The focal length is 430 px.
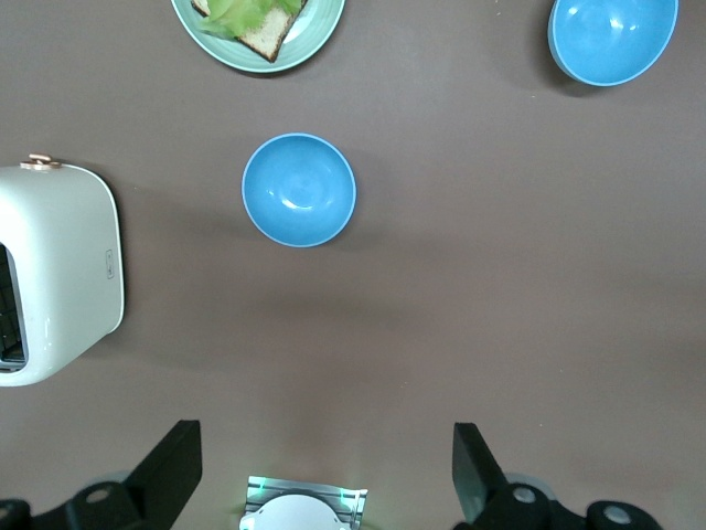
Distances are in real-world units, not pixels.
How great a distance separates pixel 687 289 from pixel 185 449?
2.327 feet

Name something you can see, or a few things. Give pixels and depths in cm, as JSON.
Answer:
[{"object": "brown desk", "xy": [463, 320], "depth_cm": 61.7}, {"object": "green plate", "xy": [314, 27], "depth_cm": 49.3}, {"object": "white toaster", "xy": [55, 271], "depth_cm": 44.1}]

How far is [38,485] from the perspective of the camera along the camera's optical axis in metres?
0.696

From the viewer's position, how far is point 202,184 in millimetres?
555

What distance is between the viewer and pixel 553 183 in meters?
0.560

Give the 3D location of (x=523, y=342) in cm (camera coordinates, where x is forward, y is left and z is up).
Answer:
(63.0, -24.7, -10.8)

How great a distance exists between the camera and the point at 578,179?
0.559 m

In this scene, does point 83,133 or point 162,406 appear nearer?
point 83,133

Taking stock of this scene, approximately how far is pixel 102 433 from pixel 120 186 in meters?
0.395

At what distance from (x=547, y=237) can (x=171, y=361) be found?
0.567 m

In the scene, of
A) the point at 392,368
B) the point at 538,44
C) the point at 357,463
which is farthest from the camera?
the point at 357,463

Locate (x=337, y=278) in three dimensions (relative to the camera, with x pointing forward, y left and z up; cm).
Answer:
(59.6, 2.7, -1.2)

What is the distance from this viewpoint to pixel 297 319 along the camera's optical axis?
24.15 inches

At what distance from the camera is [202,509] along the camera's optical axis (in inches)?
28.19

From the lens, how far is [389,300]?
0.607 meters

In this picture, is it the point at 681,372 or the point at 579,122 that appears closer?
the point at 579,122

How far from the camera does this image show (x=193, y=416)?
26.02 inches

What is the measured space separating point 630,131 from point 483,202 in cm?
20.3
